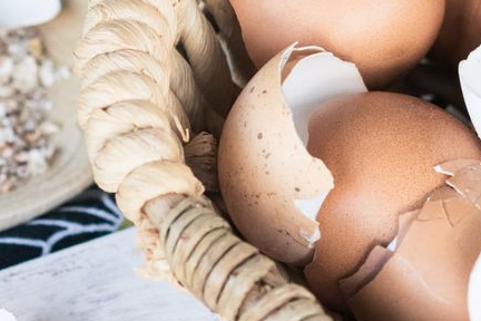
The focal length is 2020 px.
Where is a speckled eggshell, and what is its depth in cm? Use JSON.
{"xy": [375, 175], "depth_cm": 38.0}
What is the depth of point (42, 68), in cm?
49.2
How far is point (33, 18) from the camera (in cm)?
49.8
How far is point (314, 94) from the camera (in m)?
0.40
